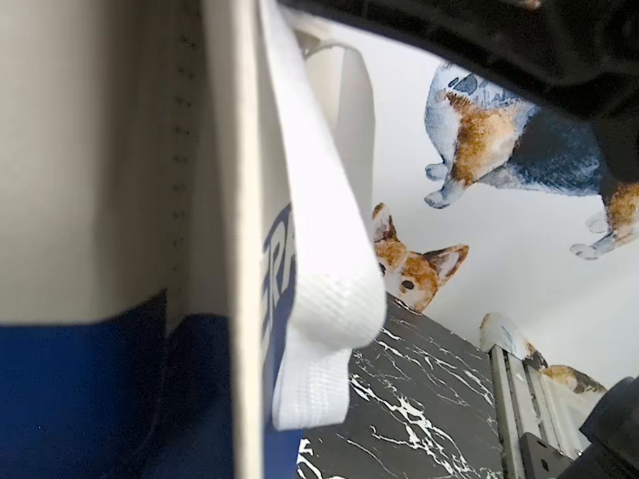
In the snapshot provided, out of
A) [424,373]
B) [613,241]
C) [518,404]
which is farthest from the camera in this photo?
[613,241]

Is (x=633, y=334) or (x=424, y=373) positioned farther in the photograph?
(x=633, y=334)

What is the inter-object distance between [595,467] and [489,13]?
0.398 metres

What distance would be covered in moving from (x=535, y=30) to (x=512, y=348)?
68.1cm

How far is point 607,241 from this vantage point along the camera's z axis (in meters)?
0.639

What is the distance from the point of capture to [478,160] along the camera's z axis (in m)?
0.660

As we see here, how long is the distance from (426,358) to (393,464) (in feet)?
0.677

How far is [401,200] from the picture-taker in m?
0.698

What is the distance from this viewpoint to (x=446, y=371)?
0.549m

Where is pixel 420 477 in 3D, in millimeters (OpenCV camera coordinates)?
(78, 180, 365)

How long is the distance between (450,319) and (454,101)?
29.1cm

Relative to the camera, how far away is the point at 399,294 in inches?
28.52

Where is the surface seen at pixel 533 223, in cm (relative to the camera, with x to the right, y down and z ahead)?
(27.7, -1.7, 65.8)

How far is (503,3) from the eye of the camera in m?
0.082

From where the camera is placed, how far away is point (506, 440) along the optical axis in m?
0.485

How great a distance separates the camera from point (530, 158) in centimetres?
64.3

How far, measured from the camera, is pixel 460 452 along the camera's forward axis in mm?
423

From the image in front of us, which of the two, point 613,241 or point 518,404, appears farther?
point 613,241

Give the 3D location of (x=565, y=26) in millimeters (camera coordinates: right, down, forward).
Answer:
(40, -33, 86)

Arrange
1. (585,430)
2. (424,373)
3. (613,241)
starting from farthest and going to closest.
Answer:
(613,241) → (424,373) → (585,430)

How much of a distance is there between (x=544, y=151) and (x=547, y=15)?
23.89 inches

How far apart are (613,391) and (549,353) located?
343mm
